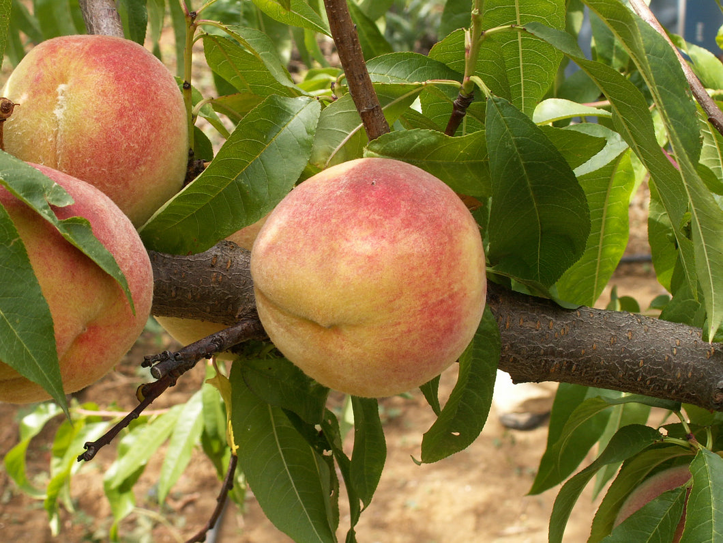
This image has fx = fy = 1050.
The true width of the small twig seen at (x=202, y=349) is 0.6 cm.
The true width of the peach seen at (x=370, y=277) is 7.3 cm.
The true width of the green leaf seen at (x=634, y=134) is 3.1 cm.
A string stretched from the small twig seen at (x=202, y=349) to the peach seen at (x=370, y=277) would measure 6.4 cm.
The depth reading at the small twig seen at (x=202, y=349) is 34.0 cm.
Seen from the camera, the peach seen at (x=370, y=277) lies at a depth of 31.6 cm.
